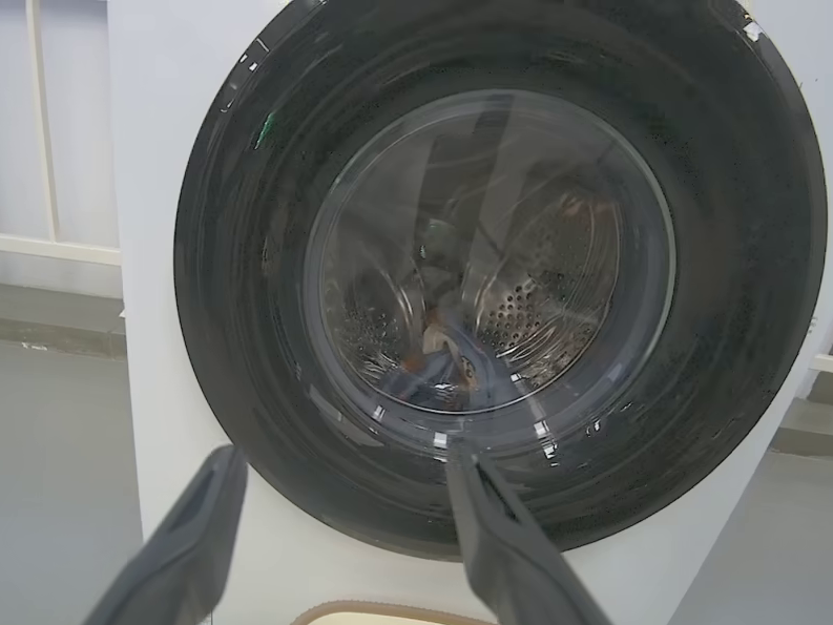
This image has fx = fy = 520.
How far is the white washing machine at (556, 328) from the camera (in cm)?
39.2
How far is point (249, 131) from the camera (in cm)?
34.5
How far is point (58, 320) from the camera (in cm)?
110.8
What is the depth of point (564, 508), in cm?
43.6
